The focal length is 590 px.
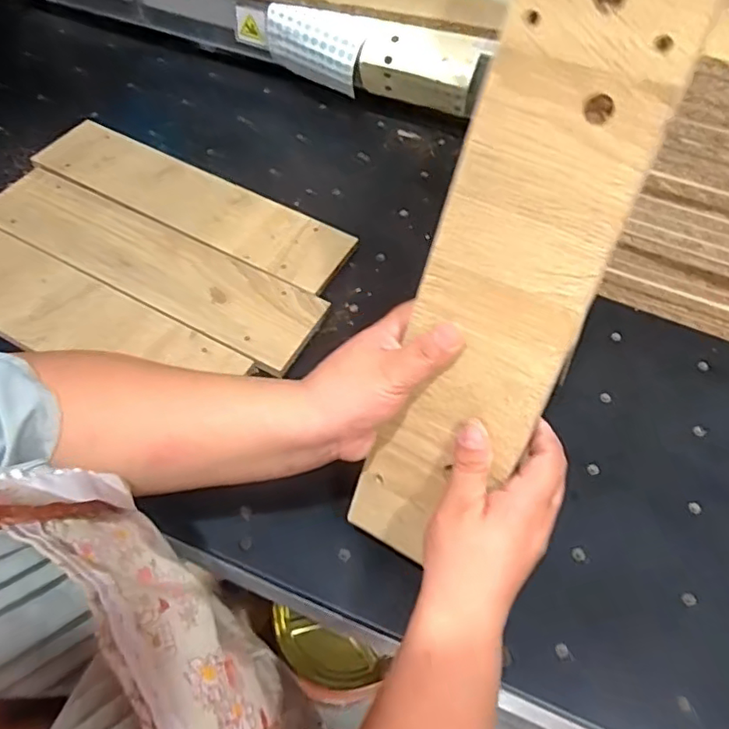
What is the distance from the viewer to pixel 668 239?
53.6 centimetres

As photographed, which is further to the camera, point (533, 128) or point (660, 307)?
point (660, 307)

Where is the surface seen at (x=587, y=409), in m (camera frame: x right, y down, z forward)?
(0.199, 0.040, 0.535)

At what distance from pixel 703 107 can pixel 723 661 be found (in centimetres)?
40.4

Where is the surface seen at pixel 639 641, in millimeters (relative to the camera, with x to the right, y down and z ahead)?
(197, 198, 437)

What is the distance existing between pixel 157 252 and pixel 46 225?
0.12 meters

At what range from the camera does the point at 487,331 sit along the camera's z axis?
1.120ft

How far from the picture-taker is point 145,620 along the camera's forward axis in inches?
10.42

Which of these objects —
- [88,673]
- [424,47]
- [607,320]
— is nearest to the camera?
[88,673]

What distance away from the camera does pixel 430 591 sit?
0.34 meters

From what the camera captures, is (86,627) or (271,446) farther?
(271,446)

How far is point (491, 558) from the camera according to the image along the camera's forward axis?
0.33 meters

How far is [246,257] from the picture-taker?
1.895ft

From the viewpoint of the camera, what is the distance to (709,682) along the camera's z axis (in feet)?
1.40

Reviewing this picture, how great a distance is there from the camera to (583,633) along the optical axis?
0.44 m

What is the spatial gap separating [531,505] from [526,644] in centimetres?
14.9

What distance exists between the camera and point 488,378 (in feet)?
1.15

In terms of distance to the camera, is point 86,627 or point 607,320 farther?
point 607,320

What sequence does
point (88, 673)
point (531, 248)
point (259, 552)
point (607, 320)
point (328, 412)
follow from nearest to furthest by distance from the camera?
point (88, 673), point (531, 248), point (328, 412), point (259, 552), point (607, 320)

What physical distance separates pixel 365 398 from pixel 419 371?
3.6cm

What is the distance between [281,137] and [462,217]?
1.489 ft

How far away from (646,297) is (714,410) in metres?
0.12

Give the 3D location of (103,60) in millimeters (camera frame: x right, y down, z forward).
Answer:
(-355, -414, 774)
